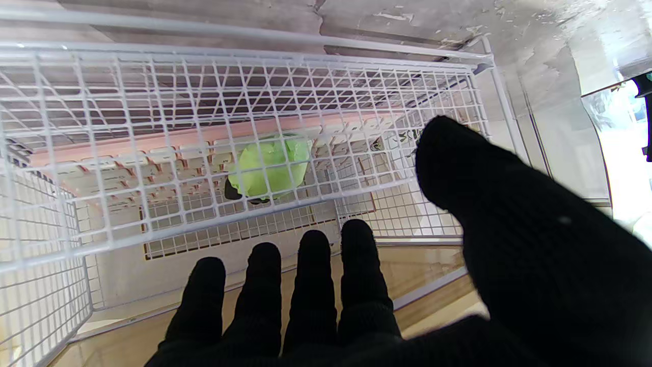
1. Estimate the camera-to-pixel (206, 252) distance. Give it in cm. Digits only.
35.5
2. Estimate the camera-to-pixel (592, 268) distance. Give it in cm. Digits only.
4.4
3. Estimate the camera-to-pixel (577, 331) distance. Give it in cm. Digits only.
4.3
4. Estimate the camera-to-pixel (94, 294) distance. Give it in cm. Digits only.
30.6
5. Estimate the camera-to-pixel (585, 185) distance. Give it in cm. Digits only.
66.6
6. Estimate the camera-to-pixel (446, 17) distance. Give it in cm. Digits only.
17.9
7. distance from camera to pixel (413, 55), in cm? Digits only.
23.2
